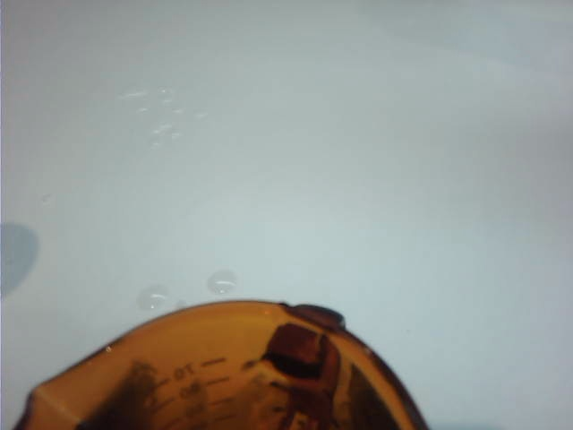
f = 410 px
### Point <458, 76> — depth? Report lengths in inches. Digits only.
9.1

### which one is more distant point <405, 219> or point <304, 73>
point <304, 73>

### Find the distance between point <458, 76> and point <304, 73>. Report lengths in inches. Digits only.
3.4

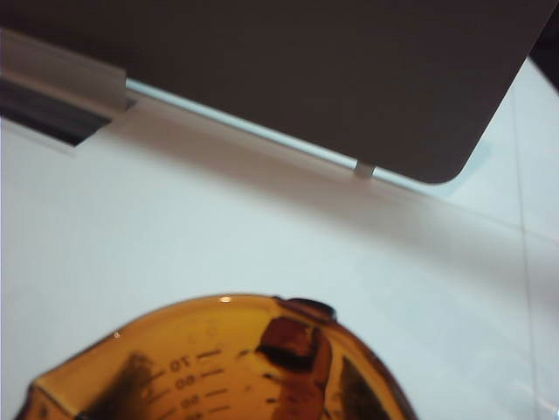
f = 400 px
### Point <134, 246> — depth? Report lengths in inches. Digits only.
14.8

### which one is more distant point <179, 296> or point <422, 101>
point <422, 101>

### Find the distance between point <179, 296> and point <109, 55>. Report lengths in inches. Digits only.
13.9

